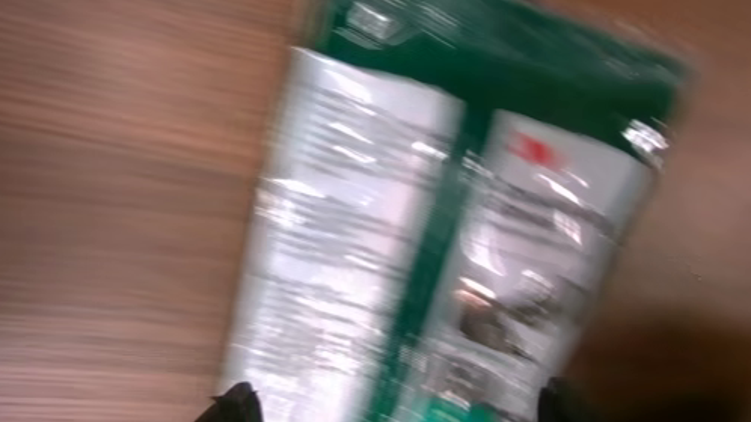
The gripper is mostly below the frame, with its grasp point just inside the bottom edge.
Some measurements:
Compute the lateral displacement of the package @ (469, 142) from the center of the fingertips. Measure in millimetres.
Right: 22 mm.
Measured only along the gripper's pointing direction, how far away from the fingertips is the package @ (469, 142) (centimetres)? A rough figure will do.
11 cm.
